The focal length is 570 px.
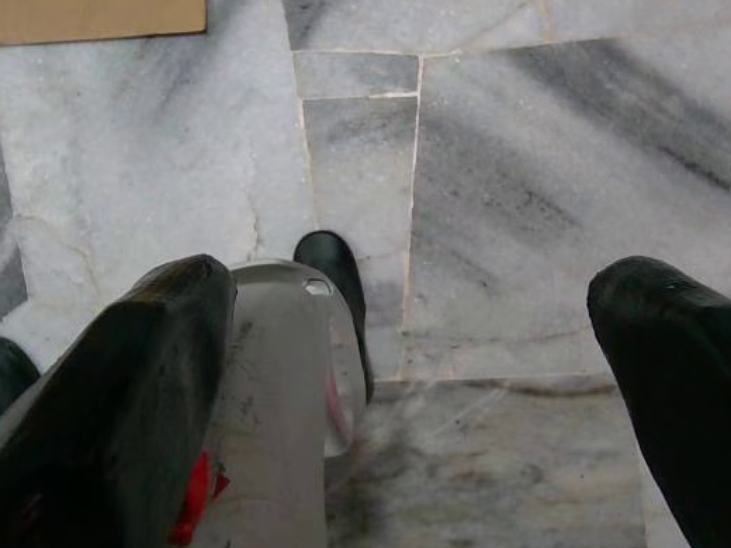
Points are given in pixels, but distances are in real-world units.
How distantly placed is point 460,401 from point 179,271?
566mm

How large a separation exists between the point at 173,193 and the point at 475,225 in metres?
0.321

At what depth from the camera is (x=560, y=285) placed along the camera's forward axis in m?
0.610

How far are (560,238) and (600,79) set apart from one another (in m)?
0.175

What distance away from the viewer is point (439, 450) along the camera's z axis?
24.75 inches

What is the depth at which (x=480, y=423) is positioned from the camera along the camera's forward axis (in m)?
0.625

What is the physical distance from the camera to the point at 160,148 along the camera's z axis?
595 millimetres

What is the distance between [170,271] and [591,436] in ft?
2.060

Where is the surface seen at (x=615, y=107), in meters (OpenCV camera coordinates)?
(0.268, -0.179, 0.593)

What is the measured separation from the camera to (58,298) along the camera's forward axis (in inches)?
24.07

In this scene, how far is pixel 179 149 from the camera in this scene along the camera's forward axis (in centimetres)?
59.4

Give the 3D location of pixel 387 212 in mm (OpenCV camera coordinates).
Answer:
(24, -65, 600)

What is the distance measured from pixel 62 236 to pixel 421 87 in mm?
409

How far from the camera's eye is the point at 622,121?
59.5 centimetres

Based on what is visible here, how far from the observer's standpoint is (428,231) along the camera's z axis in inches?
23.74

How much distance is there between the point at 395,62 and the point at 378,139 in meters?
0.083

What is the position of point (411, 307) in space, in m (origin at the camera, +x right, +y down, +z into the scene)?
(0.050, 0.035, 0.613)

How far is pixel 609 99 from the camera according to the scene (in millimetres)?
592
